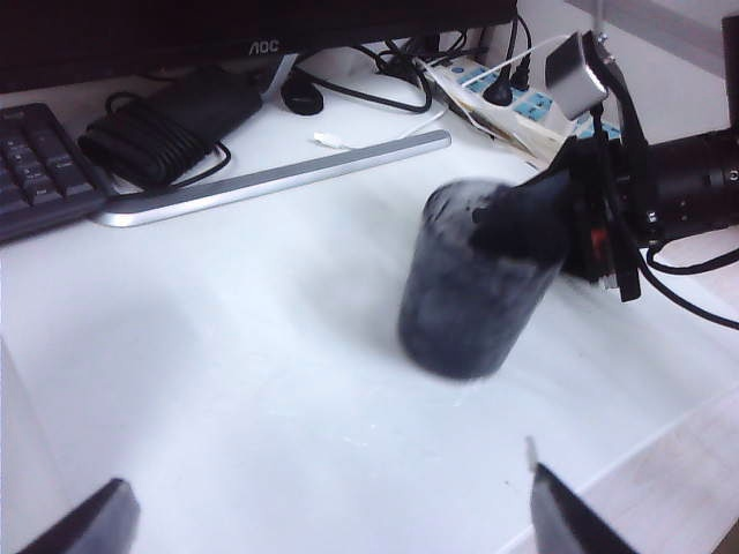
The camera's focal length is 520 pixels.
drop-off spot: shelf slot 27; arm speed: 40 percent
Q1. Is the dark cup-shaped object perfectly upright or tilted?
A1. It is tilted.

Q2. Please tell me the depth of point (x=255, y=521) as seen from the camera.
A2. roughly 24.0 centimeters

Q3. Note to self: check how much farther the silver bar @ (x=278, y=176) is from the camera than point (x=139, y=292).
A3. roughly 9.7 centimeters

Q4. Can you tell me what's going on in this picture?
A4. A black robotic arm is holding a dark cup-shaped object over a white desk, with a monitor, a keyboard, cables and power strips behind it.

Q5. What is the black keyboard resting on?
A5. The white desk

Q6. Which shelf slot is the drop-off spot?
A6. The drop-off spot is shelf slot 27.

